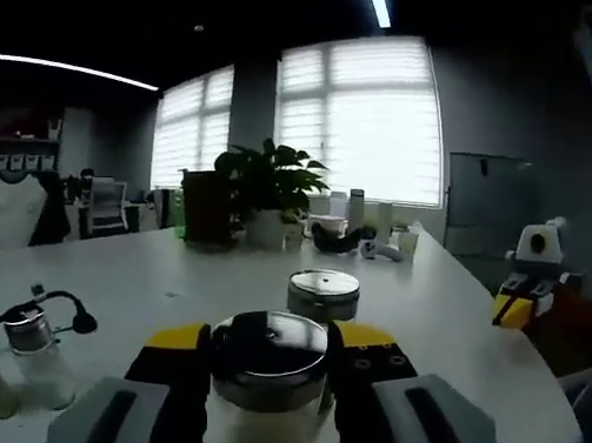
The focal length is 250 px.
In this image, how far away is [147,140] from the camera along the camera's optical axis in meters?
3.57

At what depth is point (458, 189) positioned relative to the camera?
168.7 centimetres

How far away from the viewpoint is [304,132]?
2.52m

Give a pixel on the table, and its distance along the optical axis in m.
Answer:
(440,313), 0.366 m

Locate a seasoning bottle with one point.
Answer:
(267, 400)

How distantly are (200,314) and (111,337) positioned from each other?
0.470ft

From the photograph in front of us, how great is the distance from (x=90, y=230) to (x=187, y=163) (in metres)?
1.75

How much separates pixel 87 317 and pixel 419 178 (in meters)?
2.41

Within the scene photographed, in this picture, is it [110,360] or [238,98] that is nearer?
[110,360]

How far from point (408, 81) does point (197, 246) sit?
242.1cm

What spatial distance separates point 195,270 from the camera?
530 millimetres

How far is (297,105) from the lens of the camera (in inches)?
99.11

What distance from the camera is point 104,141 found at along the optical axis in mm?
3648

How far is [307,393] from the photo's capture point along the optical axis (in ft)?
0.29

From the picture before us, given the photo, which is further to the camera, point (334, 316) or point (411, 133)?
point (411, 133)

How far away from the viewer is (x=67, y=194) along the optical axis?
1.84 m

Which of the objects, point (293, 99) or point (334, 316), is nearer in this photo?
point (334, 316)

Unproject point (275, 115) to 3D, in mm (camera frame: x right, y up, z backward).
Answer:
(-207, 1185, -2593)

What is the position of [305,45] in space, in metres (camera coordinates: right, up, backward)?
(0.163, 2.052, -2.363)
